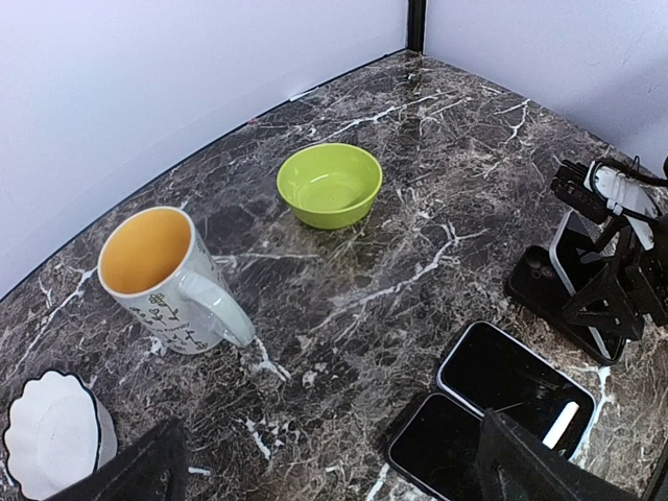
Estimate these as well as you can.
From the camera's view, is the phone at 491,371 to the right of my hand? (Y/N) Y.
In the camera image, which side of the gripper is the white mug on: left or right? Left.
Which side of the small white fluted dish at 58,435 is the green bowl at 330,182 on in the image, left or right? Right.
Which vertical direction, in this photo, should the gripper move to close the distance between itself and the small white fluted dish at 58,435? Down.
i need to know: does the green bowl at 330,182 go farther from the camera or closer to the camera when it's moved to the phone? Closer.
